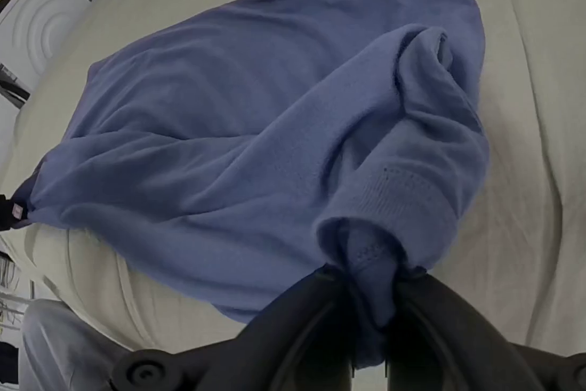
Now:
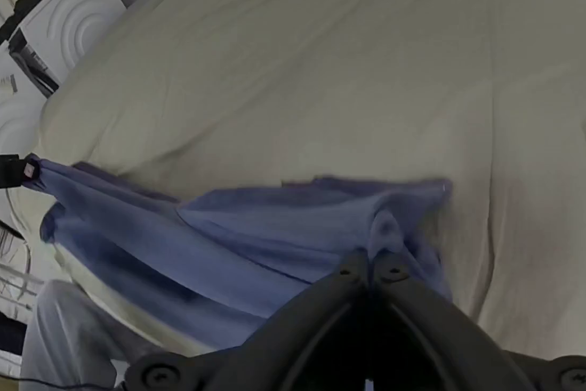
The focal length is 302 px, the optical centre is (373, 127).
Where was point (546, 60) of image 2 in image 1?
out of view
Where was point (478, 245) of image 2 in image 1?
[536, 183]
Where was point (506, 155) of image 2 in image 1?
[545, 68]
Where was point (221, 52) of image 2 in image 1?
[183, 11]
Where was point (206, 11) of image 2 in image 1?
out of view
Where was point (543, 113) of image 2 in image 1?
[574, 20]
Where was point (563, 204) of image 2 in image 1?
out of view
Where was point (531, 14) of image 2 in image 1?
out of view
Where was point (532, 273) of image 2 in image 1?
out of view
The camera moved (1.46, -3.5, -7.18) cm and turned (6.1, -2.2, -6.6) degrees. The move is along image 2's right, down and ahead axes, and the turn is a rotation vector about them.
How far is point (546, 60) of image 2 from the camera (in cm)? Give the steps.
In image 1: out of view, so can't triangulate
Estimated depth ≈ 33.3 cm
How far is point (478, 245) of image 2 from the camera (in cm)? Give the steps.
In image 1: (536, 183)
Lens distortion: too large to triangulate
Estimated depth ≈ 23.1 cm
